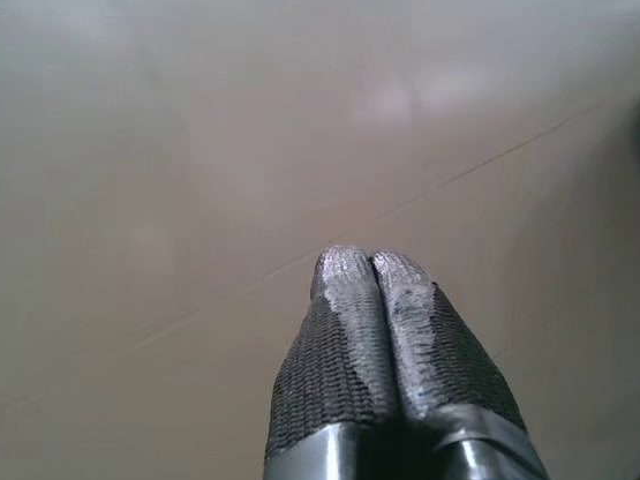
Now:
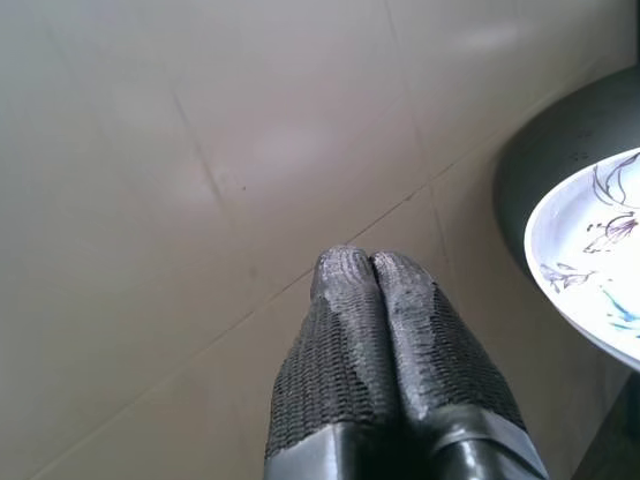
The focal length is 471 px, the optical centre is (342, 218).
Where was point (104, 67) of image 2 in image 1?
[371, 13]
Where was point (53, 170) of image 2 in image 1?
[339, 73]
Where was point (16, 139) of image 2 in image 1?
[325, 52]
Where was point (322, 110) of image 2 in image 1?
[497, 52]
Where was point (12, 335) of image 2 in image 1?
[307, 167]
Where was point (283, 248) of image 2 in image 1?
[458, 149]
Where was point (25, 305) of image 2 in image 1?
[316, 151]
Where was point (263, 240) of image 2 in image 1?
[446, 140]
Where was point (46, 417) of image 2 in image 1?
[315, 222]
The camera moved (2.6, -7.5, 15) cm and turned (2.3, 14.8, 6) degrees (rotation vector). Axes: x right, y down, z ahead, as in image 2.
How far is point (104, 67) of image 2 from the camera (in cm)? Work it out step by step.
In image 1: (371, 13)
Lens distortion: small
Corrected for the turn = (371, 13) rotated by (-2.3, -14.8, -6) degrees = (228, 35)
Parallax in x = 228 - 104 = 124 px
Pixels from centre = 228 - 342 = -114 px
Depth = (focal length × move right - pixels from centre × move ahead) / parallax = (471 × 2.6 - (-114) × 15) / 124 = (1224.6 - (-1710)) / 124 = 2934.6 / 124 = 23.7 cm
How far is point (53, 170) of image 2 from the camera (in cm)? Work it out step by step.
In image 1: (339, 73)
Lens distortion: small
Corrected for the turn = (339, 73) rotated by (-2.3, -14.8, -6) degrees = (200, 96)
Parallax in x = 200 - 53 = 147 px
Pixels from centre = 200 - 342 = -142 px
Depth = (focal length × move right - pixels from centre × move ahead) / parallax = (471 × 2.6 - (-142) × 15) / 147 = (1224.6 - (-2130)) / 147 = 3354.6 / 147 = 22.8 cm
